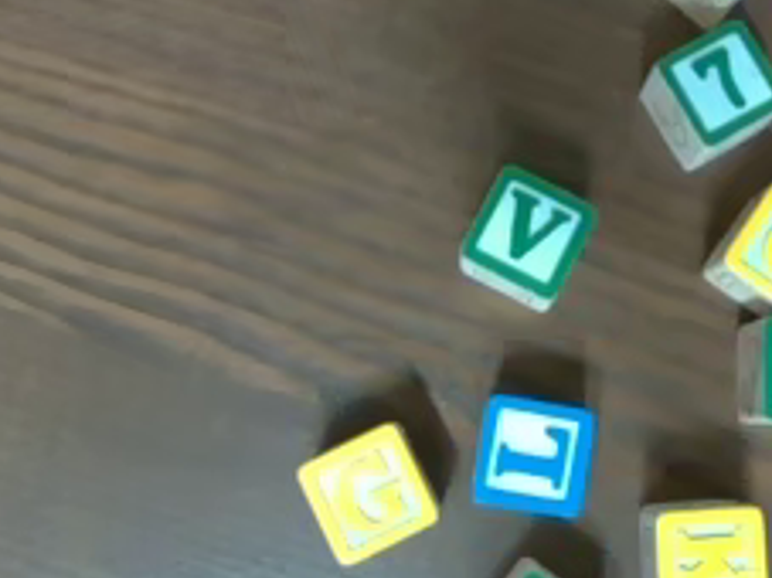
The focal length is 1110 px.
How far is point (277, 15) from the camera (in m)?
0.35
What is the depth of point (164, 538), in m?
0.33
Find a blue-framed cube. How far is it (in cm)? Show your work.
Location: (539, 433)
Edges: (477, 447), (591, 466)
Size in the image = sqrt((591 - 477)**2 + (466 - 447)**2) = 116 px
Actual size ~ 3.2 cm
Distance from the camera = focal length * actual size / size in the image = 1110 * 3.2 / 116 = 30.6 cm
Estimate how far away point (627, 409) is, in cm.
34.0
